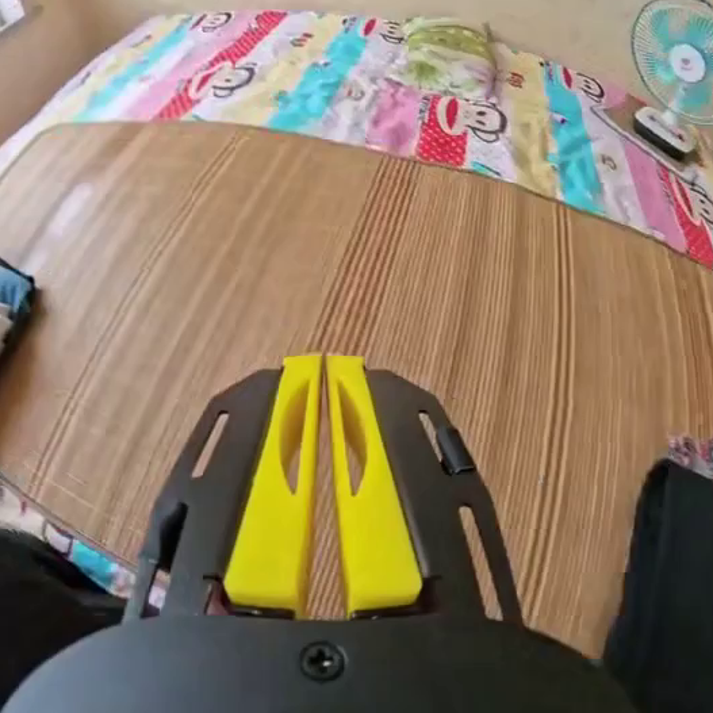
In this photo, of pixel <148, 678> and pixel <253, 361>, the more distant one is pixel <253, 361>.
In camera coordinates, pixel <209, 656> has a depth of 41 mm.
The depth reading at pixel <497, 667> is 42 mm.
